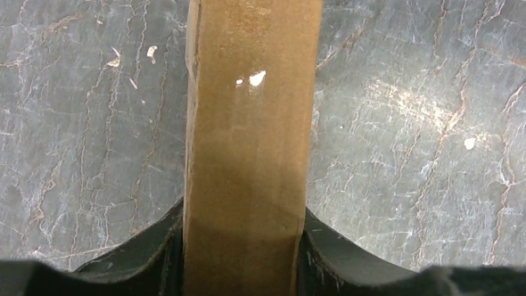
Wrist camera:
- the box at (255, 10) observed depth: 8.7 centimeters
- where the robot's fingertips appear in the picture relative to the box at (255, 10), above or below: below
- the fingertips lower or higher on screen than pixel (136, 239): higher
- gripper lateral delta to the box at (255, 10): 0.5 centimeters right
